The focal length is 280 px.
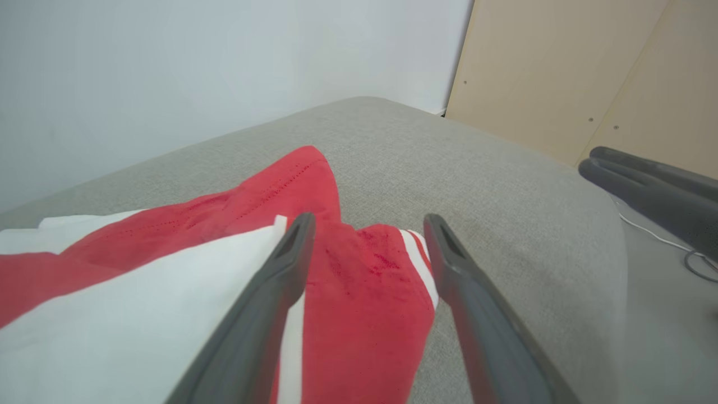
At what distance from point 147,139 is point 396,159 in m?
0.416

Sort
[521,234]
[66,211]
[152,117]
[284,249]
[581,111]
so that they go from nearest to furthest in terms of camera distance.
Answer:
[284,249] → [66,211] → [521,234] → [152,117] → [581,111]

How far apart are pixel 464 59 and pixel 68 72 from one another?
118.0 centimetres

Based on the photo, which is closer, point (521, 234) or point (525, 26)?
point (521, 234)

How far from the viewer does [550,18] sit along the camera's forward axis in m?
0.855

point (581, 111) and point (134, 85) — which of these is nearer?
point (134, 85)

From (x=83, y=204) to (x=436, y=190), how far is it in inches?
13.42

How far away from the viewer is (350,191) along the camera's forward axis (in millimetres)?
281

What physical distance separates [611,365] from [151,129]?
637 millimetres

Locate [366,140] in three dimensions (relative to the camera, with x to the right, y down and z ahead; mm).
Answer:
(10, -106, 389)

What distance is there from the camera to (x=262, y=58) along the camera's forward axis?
0.533m

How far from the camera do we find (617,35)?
776 millimetres

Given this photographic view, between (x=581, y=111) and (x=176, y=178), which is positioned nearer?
(x=176, y=178)

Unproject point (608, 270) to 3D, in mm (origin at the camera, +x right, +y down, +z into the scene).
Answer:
(236, 54, 246)

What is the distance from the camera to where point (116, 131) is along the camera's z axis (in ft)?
1.319

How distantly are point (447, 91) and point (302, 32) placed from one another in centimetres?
82.7

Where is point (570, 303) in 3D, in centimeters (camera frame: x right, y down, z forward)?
(17.5, 7.4, 21.7)

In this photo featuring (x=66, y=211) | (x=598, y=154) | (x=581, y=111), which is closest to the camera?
(x=598, y=154)

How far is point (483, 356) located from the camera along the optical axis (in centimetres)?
6.3

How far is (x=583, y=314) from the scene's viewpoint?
21.0cm

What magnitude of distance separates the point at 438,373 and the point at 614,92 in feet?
3.831

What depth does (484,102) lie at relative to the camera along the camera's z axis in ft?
3.633

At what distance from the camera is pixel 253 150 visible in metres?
0.330
